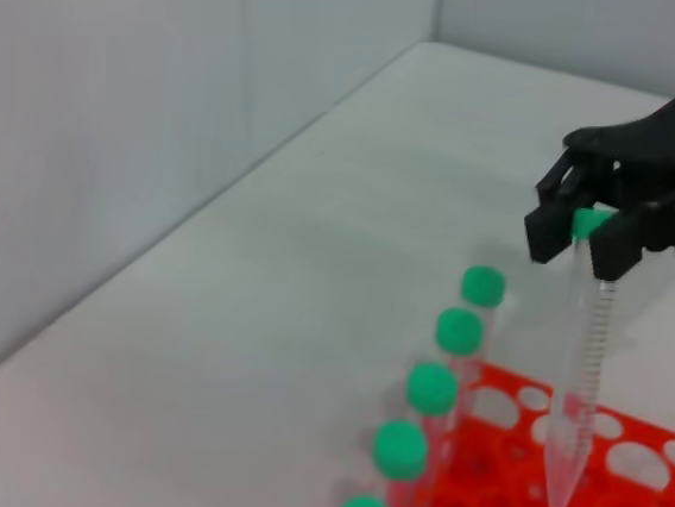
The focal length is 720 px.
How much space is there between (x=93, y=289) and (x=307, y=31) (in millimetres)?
287

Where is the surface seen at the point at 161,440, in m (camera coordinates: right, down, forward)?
(-0.101, 0.107, 0.415)

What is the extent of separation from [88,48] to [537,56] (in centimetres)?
57.0

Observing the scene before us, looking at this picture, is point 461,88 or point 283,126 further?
point 461,88

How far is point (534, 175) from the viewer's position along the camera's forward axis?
0.655 metres

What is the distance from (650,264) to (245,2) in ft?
1.198

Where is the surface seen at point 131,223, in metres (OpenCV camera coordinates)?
(-0.148, -0.022, 0.519)

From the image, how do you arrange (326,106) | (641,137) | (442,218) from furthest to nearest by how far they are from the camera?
(326,106) > (442,218) > (641,137)

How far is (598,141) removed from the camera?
0.316 meters

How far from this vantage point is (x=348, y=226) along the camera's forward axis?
58.0 cm

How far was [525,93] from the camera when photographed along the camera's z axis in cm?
78.1

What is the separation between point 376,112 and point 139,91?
30.9 cm

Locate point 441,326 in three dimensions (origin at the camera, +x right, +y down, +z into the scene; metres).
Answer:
(0.047, 0.033, 0.328)

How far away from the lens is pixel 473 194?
62.6 centimetres

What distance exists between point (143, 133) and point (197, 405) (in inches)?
7.47

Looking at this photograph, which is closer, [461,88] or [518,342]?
[518,342]

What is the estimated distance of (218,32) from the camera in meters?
0.524

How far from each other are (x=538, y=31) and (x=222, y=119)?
0.433m

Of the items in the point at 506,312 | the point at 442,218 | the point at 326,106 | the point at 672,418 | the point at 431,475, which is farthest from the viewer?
the point at 326,106

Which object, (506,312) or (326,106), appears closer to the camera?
(506,312)

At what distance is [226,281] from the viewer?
20.54 inches

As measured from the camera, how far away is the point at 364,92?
766mm

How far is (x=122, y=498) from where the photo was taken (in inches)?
15.21
